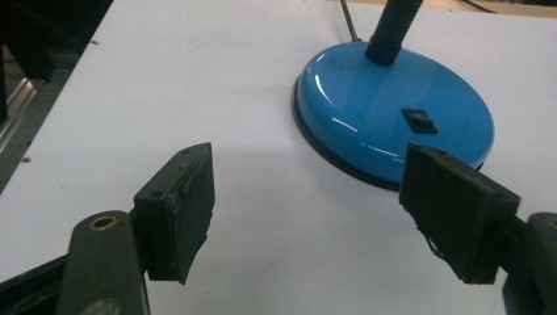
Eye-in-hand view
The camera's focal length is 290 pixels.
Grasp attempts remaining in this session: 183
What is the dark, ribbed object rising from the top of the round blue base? A flexible gooseneck stem.
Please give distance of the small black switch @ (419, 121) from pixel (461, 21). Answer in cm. 28.0
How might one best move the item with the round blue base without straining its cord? Lift it gently, keeping the cord slack.
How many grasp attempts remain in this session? There are 183 grasp attempts remaining in this session.
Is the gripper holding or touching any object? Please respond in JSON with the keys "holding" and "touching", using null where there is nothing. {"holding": null, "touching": null}
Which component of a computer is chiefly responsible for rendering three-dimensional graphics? The graphics processing unit (GPU).
